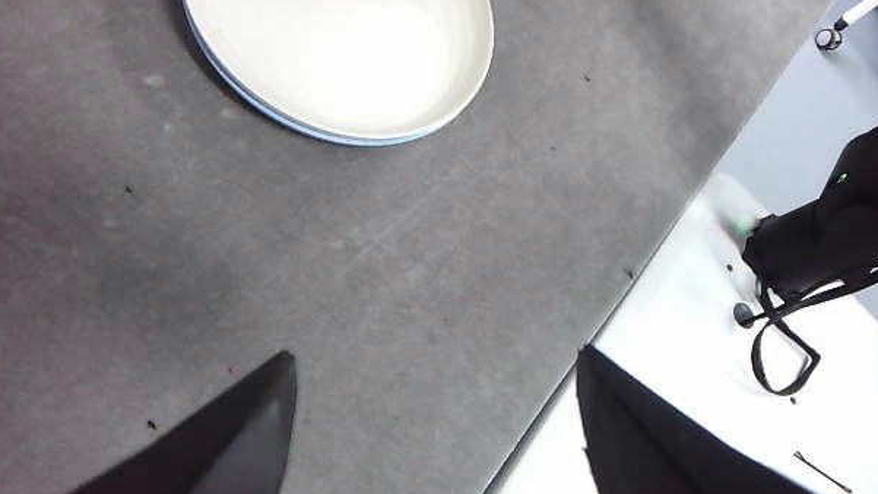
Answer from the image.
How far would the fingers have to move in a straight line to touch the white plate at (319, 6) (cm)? approx. 36.9 cm
